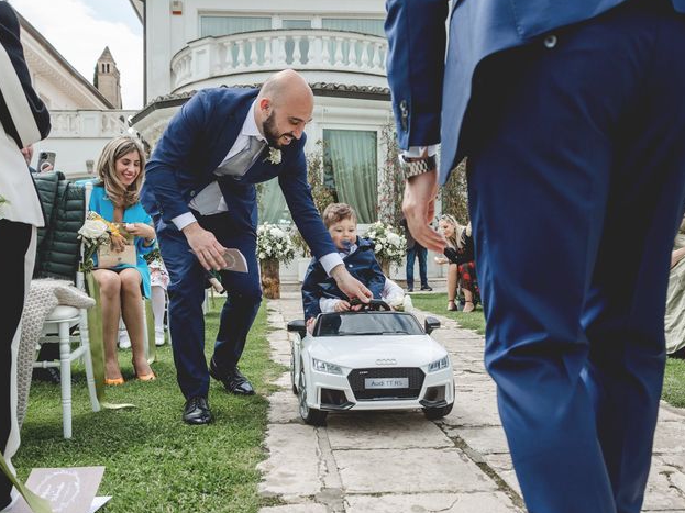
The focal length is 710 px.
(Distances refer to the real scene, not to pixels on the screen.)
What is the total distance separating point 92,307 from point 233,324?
869mm

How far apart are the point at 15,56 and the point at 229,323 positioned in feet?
7.29

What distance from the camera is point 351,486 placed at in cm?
255

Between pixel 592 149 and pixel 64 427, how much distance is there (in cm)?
287

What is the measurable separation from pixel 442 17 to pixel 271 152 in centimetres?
232

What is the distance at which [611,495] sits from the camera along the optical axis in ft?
4.04

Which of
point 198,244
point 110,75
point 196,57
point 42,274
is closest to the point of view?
point 198,244

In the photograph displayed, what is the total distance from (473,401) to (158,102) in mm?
13078

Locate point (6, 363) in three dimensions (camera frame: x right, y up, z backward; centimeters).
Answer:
(-110, -35, -231)

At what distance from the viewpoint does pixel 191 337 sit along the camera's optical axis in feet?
12.1

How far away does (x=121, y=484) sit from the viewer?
2545mm

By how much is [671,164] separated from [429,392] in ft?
8.11

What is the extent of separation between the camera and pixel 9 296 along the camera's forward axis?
2313 mm

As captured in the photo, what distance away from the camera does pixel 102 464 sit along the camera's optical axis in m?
2.85

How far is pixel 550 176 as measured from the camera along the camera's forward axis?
123cm

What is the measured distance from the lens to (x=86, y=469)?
2333 millimetres

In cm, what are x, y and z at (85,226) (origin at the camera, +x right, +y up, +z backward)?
(-144, 17, -395)

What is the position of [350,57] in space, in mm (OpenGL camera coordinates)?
(176, 4546, -16093)

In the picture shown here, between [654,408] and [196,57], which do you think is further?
[196,57]

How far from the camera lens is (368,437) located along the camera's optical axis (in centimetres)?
336

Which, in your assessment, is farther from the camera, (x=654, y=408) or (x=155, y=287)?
(x=155, y=287)

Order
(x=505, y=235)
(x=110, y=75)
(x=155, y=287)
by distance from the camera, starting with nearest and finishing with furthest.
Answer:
(x=505, y=235)
(x=155, y=287)
(x=110, y=75)

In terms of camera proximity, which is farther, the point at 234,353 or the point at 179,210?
the point at 234,353
